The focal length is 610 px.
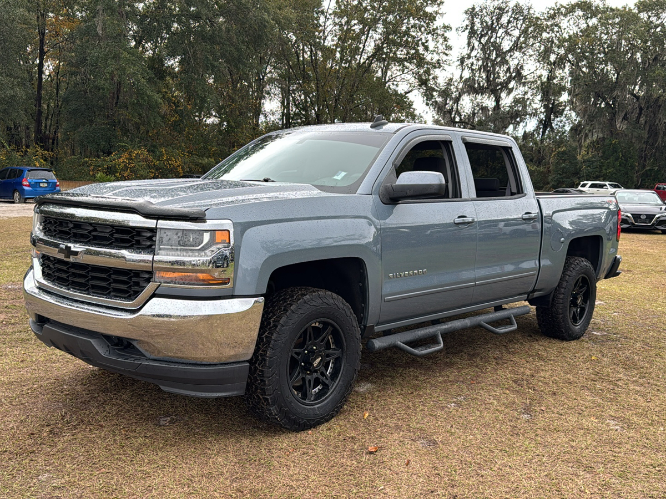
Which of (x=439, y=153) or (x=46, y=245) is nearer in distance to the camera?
(x=46, y=245)

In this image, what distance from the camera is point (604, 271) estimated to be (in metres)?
6.45

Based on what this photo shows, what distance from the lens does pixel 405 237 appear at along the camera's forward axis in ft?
13.6

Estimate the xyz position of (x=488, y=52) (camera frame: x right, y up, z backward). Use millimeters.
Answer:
(11277, 14243, -43711)

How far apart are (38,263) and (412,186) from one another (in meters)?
2.47

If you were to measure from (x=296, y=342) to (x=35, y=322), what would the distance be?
1680mm

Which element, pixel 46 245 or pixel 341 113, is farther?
pixel 341 113

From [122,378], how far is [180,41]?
30125 mm

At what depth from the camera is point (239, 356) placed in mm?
3282

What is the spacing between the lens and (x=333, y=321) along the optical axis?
369cm

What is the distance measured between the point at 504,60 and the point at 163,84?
24.1 meters

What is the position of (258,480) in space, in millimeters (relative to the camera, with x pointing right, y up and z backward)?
(-374, -1172, -3067)

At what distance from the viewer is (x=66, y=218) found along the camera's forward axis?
140 inches

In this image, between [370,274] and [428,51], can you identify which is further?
[428,51]

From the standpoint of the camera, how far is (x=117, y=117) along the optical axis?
3412 cm

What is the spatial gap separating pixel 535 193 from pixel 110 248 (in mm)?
3922

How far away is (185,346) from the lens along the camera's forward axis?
318 cm

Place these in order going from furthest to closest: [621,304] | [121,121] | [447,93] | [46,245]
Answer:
[447,93]
[121,121]
[621,304]
[46,245]

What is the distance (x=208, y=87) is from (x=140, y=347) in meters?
30.5

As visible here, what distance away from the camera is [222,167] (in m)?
5.00

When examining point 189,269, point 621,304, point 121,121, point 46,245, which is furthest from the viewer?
point 121,121

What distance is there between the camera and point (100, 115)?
114 feet

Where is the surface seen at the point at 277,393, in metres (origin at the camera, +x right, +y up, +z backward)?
(-0.32, -0.82, -3.43)
